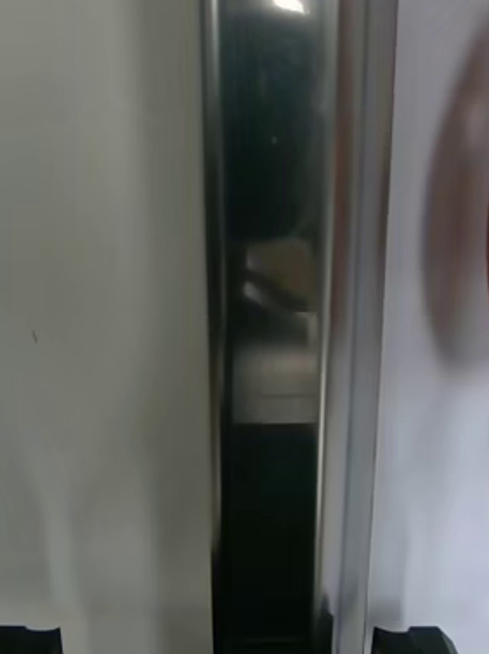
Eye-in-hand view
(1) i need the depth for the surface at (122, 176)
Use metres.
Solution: 0.085 metres or so.
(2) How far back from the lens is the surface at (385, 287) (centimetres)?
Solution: Roughly 9.1 centimetres.
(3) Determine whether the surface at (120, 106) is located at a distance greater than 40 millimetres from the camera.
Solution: yes
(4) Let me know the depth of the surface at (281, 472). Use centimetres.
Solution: Roughly 6.8 centimetres.
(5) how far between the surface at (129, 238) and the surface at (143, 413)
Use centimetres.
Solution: Somewhere around 2.6 centimetres.
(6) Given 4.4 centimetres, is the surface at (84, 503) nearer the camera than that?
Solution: no
